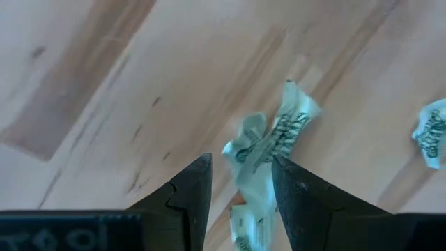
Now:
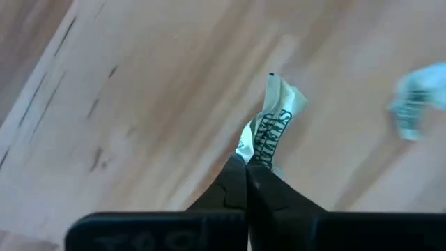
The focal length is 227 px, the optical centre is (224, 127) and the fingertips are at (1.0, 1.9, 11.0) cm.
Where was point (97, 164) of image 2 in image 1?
[135, 185]
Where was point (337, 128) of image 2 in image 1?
[360, 154]
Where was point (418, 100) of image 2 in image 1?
[438, 129]
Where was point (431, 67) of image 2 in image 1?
out of view
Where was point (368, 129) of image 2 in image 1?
[391, 156]
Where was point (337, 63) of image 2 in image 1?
[360, 92]
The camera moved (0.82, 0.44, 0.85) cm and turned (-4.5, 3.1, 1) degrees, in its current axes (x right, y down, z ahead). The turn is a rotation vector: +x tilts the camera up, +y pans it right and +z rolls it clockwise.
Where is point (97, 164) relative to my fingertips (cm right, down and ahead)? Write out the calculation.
In image 1: (135, 185)
Lens distortion: small
Corrected for the turn = (135, 185) rotated by (4.5, -3.1, -1) degrees = (123, 169)
Shift in x = 123 - 97 = 26 px
Pixels from centre = 123 - 224 = -101 px
Depth = (focal length * move right - pixels from centre * move ahead) / shift = (227 * 0.82 - (-101) * 0.85) / 26 = (186.14 - (-85.85)) / 26 = 271.99 / 26 = 10.5 cm
Right of the camera = (x - centre x) * depth / focal length = (97 - 224) * 10.5 / 227 = -5.9 cm
Down from the camera = (y - centre y) * depth / focal length = (164 - 127) * 10.5 / 227 = 1.7 cm
Offset = (right, down, depth) - fingertips = (-5.9, 1.7, 10.5) - (1.0, 1.9, 11.0) = (-6.9, -0.2, -0.5) cm
If I closed now, would that point be between the fingertips? no
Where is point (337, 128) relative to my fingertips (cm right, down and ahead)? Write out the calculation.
In image 1: (360, 154)
Lens distortion: small
Corrected for the turn = (360, 154) rotated by (4.5, -3.1, -1) degrees = (343, 133)
Shift in x = 343 - 337 = 6 px, too small to triangulate
Estimated depth ~ 13.9 cm
Right of the camera = (x - centre x) * depth / focal length = (337 - 224) * 13.9 / 227 = 6.9 cm
Down from the camera = (y - centre y) * depth / focal length = (128 - 127) * 13.9 / 227 = 0.1 cm
Offset = (right, down, depth) - fingertips = (6.9, 0.1, 13.9) - (1.0, 1.9, 11.0) = (5.9, -1.8, 2.9) cm
If I closed now, would that point be between the fingertips? no
